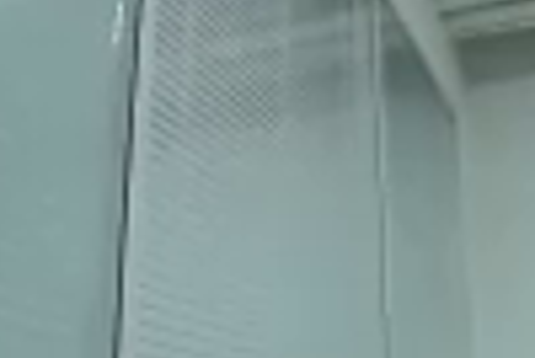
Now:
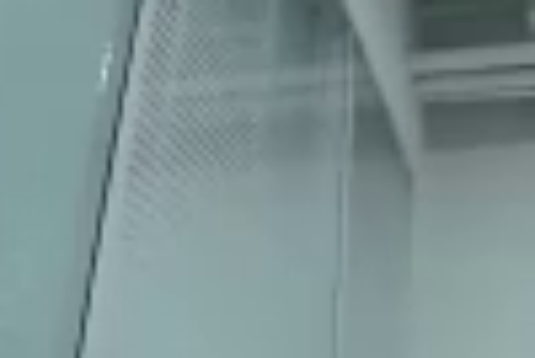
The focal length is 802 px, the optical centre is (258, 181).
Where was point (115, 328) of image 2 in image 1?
[152, 296]
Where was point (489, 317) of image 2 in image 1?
out of view
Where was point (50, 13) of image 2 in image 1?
out of view
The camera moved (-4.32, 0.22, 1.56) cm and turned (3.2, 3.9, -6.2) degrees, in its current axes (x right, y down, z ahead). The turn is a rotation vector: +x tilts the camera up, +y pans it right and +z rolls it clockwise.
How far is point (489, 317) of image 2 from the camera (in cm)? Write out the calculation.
Same point in image 1: out of view, so can't triangulate
Depth ≈ 287.9 cm
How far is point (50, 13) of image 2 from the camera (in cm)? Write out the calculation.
Same point in image 1: out of view, so can't triangulate
Depth ≈ 86.1 cm
